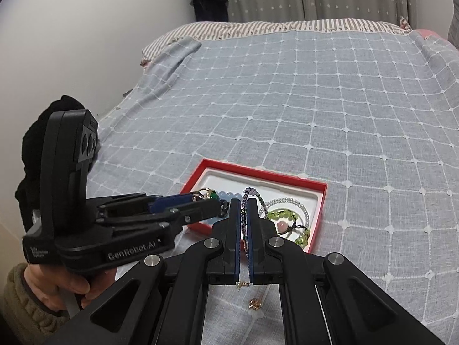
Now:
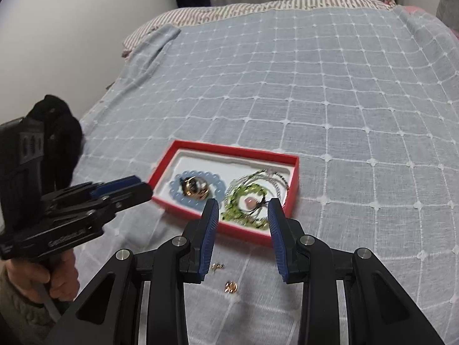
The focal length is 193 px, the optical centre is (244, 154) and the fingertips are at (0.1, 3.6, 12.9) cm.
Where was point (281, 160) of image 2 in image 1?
[310, 186]
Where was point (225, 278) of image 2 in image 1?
[250, 296]
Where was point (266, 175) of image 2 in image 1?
[295, 199]
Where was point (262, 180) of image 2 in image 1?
[291, 205]
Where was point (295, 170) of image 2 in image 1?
[323, 197]
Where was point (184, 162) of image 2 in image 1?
[212, 181]
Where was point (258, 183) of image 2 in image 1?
[289, 208]
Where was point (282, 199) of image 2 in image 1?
[310, 224]
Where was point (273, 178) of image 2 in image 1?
[302, 203]
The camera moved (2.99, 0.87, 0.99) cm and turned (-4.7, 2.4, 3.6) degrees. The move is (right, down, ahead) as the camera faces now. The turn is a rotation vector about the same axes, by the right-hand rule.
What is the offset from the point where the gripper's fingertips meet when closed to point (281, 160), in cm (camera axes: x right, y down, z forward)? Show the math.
Same point in image 1: (310, 186)
Lens distortion: too large to triangulate
Depth by eye: about 21.6 cm
Right of the camera: about 4.3 cm
Down from the camera: about 0.6 cm
Offset = (right, down, depth) - fingertips = (4.3, 0.6, 21.6) - (0.1, 3.6, 12.9) = (4.2, -3.0, 8.7) cm
Between the fingers? no
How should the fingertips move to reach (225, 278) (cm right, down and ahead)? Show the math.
Same point in image 1: (250, 296)
Lens distortion: too large to triangulate
Depth by eye: about 18.5 cm
Right of the camera: about -2.1 cm
Down from the camera: about 14.0 cm
Offset = (right, down, depth) - fingertips = (-2.1, 14.0, 18.5) - (0.1, 3.6, 12.9) = (-2.2, 10.4, 5.6) cm
Between the fingers? no
